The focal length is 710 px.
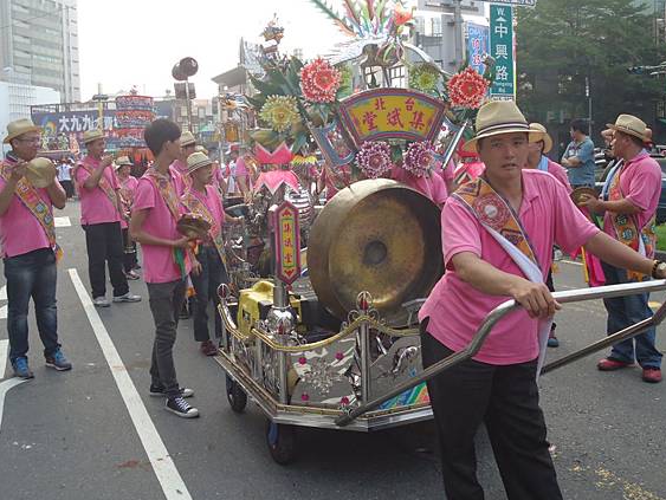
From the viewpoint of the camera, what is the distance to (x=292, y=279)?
4080mm

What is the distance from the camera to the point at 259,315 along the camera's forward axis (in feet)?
14.5

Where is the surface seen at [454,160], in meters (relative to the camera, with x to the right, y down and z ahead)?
(0.91, -0.67, 5.31)

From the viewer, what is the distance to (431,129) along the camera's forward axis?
4.54 meters

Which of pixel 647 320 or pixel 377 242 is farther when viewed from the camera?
pixel 377 242

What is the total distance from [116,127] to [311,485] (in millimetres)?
28982

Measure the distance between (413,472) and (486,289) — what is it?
1.80 m

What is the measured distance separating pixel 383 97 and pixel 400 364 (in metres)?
1.64

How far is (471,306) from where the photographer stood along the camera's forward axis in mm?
2687

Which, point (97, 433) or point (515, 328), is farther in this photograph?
point (97, 433)

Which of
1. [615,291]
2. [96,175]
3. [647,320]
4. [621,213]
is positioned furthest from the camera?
[96,175]

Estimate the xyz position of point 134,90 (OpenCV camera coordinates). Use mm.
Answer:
(-9481, -7619, 33949)

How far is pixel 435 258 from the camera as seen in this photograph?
4.29 metres

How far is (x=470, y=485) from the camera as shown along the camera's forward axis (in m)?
2.75

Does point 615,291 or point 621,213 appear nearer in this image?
point 615,291

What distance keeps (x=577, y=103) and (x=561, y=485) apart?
97.5ft

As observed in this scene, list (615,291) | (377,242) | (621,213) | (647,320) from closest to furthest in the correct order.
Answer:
(615,291) → (647,320) → (377,242) → (621,213)

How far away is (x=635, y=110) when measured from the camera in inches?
1244

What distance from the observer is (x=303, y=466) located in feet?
13.0

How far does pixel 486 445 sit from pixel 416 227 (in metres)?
1.36

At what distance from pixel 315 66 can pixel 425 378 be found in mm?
2334

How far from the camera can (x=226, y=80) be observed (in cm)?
2546

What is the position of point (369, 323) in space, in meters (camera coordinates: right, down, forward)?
(0.19, 0.38, 3.65)
